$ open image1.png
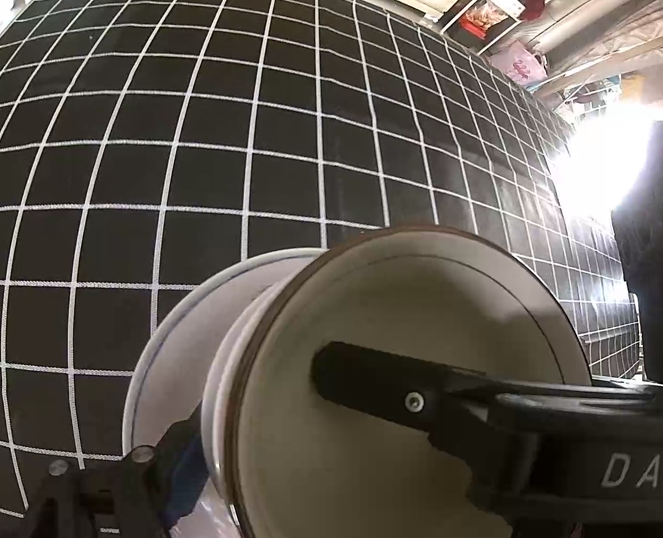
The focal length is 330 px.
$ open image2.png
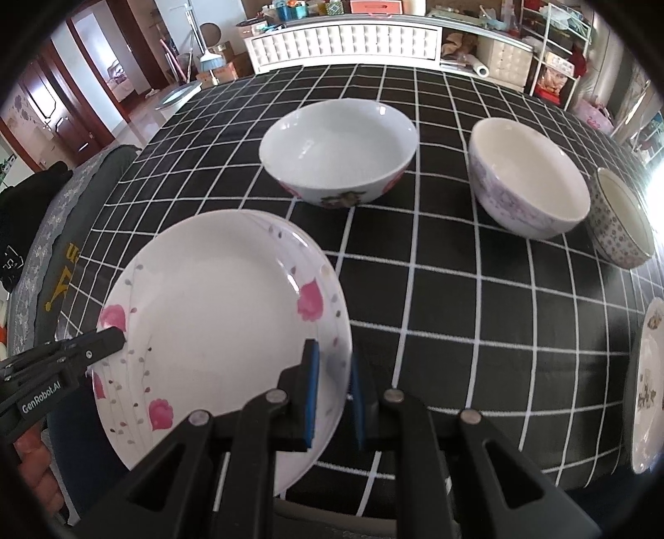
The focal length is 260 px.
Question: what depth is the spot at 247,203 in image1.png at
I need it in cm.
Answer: 18.0 cm

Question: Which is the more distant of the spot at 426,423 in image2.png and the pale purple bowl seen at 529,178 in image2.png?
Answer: The pale purple bowl seen at 529,178 in image2.png

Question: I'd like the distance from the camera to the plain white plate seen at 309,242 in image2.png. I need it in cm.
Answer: 13.6 cm

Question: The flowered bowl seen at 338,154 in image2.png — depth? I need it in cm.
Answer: 19.4 cm

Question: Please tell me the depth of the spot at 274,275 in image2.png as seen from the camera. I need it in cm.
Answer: 15.1 cm

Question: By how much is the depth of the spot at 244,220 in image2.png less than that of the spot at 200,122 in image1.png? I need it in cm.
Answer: 3.2 cm

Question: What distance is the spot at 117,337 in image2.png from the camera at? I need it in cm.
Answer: 13.7 cm

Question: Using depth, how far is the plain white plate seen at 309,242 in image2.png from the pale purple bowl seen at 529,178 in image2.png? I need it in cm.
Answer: 20.2 cm

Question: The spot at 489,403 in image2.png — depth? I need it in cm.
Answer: 12.6 cm

